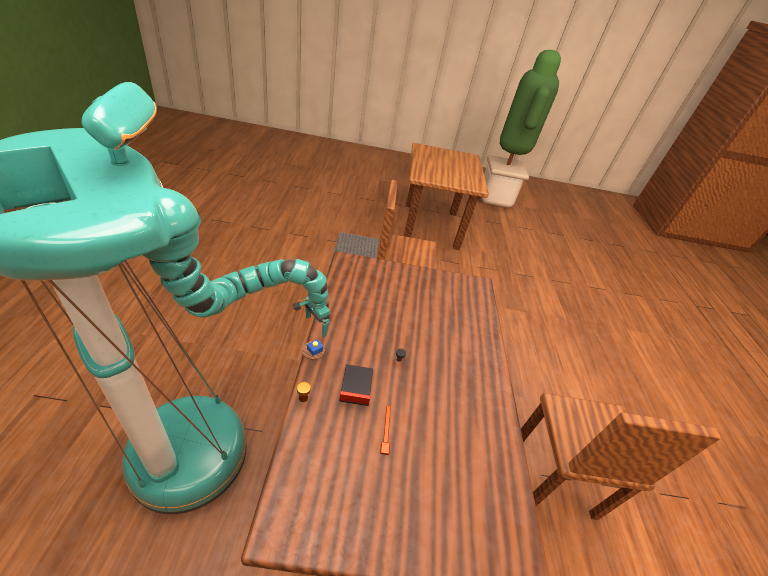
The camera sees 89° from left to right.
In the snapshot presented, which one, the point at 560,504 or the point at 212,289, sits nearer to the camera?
the point at 212,289

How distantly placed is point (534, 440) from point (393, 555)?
5.025 ft

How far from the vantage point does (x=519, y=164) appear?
179.49 inches

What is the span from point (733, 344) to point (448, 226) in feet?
9.007

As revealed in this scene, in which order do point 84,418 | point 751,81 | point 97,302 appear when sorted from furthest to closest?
point 751,81 > point 84,418 > point 97,302

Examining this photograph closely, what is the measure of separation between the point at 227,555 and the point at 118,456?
0.769 meters

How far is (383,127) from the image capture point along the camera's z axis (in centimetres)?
526.9

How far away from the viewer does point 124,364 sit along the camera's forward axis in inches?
49.12

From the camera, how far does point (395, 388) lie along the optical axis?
165.1 centimetres

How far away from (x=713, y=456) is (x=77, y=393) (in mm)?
3912

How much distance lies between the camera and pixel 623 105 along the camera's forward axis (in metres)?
4.854

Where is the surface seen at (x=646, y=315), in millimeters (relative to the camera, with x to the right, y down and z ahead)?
(2382, 250, 3556)

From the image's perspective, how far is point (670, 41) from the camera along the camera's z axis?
4392 millimetres

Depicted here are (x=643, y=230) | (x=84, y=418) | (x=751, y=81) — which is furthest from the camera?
(x=643, y=230)

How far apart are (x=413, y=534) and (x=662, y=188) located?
5.255 meters

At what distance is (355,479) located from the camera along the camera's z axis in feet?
4.431

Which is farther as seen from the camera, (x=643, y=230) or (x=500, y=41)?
(x=643, y=230)

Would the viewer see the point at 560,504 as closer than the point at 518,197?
Yes

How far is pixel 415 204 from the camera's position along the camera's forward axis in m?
3.573

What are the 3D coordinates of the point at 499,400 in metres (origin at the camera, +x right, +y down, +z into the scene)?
(0.498, 0.485, 1.689)

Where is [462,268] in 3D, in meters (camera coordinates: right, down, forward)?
(0.731, -0.182, 3.649)

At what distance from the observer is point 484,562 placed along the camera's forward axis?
122.6 centimetres

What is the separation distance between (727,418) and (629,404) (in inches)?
29.14
